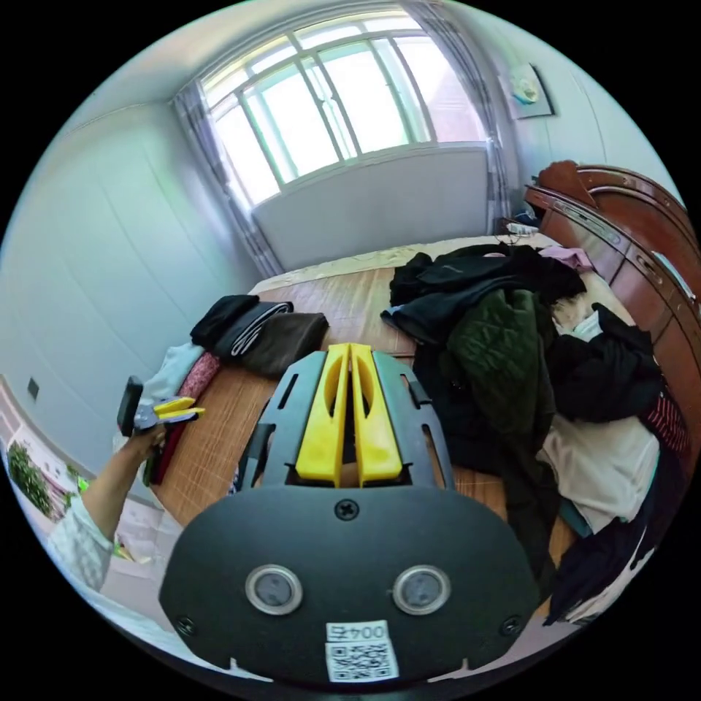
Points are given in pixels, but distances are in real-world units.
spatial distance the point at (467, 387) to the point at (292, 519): 21.3 inches
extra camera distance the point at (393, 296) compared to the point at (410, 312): 6.6 inches
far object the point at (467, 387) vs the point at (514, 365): the point at (467, 387)
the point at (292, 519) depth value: 1.7 inches
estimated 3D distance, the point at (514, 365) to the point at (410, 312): 15.5 inches
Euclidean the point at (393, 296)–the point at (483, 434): 24.5 inches
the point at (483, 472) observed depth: 14.6 inches
